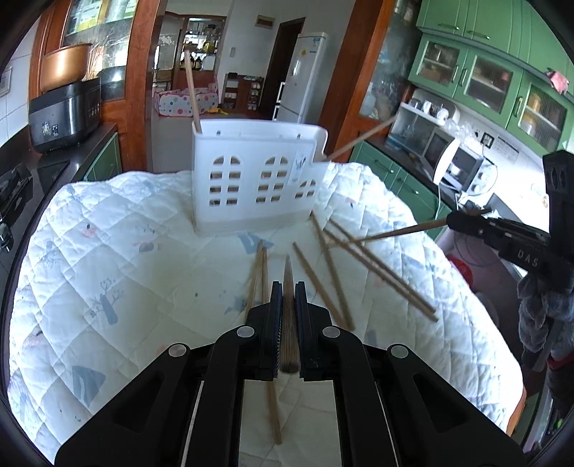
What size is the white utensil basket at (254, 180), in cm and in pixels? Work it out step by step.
Actual size ≈ 15.7 cm
Opposite edges: (260, 120), (260, 230)
Size in the image = 230 - 120 = 110 px
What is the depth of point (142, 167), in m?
0.869
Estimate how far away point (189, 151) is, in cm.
216.5
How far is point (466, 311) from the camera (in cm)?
29.0
